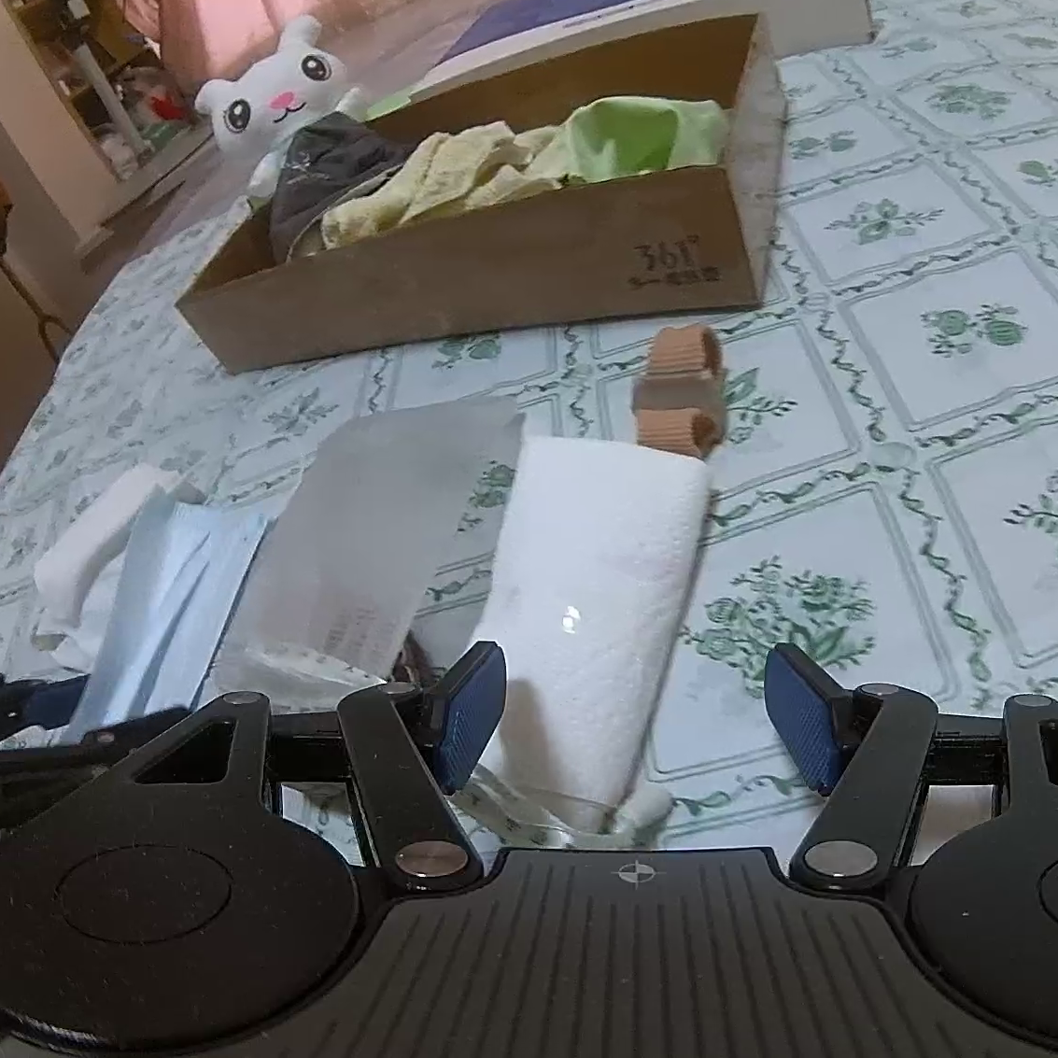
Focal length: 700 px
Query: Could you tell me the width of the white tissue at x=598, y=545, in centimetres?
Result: About 5.4 cm, judging by the image.
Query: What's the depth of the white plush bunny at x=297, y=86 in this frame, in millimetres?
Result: I'd say 445 mm.
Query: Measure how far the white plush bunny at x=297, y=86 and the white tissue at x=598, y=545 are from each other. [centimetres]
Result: I'd say 49.2 cm.
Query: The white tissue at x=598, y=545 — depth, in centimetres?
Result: It's 19.8 cm away.
